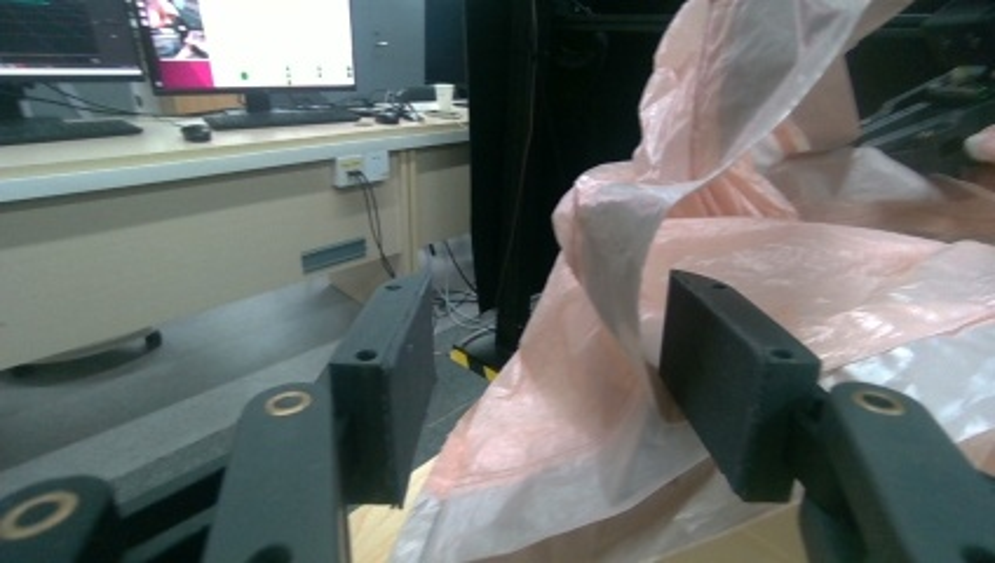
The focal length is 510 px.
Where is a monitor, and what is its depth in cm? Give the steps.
Location: (254, 50)
Endpoints: (146, 56), (353, 56)
Apparent size = 353 - 146 = 207 px
Physical size ≈ 59.8 cm
Distance from the camera = focal length × physical size / apparent size = 510 × 59.8 / 207 = 147.3 cm
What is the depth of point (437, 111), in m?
1.872
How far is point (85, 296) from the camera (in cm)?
113.3
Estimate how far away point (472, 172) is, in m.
1.524
